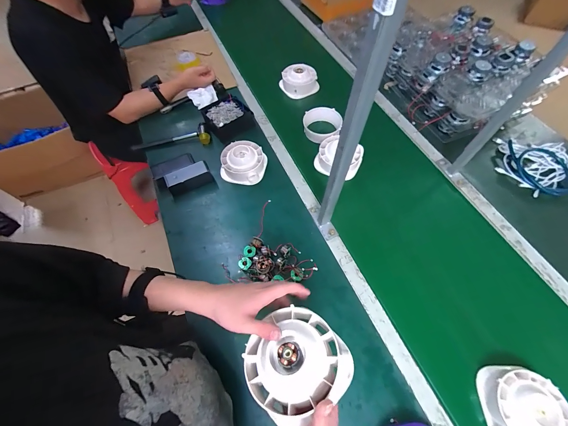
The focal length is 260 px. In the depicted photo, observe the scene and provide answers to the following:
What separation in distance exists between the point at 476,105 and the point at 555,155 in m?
0.28

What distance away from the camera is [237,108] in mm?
860

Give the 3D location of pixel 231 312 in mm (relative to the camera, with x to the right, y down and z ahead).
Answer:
(-71, 137, 350)

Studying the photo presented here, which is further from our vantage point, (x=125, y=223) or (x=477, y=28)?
(x=125, y=223)

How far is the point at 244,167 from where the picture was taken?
76.7cm

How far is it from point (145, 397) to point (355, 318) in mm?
470

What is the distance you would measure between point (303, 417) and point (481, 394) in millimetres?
448

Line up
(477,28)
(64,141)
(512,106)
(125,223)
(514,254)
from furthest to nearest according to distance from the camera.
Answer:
(125,223), (64,141), (477,28), (514,254), (512,106)

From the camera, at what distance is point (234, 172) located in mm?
759

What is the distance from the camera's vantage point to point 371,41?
0.29 meters

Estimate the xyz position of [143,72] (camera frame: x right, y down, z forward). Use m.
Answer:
(-0.572, -0.571, 1.038)

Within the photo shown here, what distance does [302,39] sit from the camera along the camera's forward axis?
130.0 cm

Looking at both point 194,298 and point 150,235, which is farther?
point 150,235

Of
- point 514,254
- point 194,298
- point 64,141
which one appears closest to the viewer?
point 194,298

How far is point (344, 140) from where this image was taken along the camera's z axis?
1.427 ft

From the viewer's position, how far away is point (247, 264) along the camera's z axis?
2.125 ft

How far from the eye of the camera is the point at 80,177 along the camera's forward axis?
61.69 inches

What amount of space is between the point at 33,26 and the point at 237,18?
0.92 m

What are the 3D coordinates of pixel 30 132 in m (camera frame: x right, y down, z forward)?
(-1.514, -0.483, 1.525)

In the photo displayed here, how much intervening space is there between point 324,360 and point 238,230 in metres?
0.44

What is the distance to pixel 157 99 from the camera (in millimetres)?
911

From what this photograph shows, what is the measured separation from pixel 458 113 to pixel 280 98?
40.76 inches

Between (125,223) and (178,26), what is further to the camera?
(125,223)
